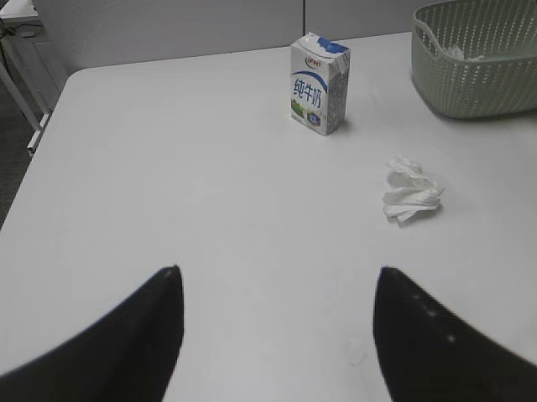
- Along the line the hand is pointing, how far ahead of the fingertips does the basket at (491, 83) lie?
- 0.376 m
- How far do the fingertips need to slide left or right to match up with the basket?
- Right by 0.244 m
- Where is the milk carton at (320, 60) left-right relative to the gripper fingers, and how far?
- Right by 0.051 m
- Is the milk carton beyond where the jaws end up after a 0.19 m advance along their pointing direction?
- Yes
- In the end effector frame, what up/down move lines me up with the basket?
- Up by 0.015 m
